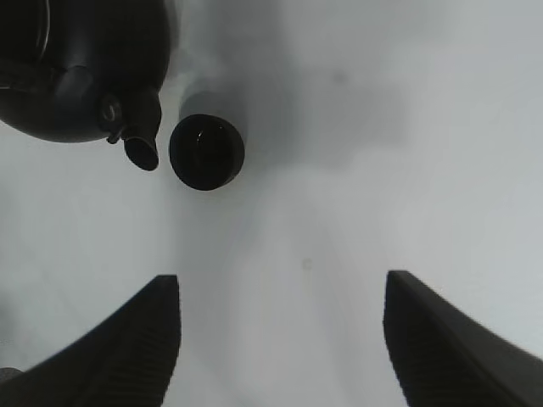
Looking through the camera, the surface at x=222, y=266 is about 12.3in away.
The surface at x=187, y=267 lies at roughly 12.7in from the camera.
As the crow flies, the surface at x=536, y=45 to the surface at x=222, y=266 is 9.4in.
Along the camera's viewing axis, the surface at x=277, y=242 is 11.7in out.
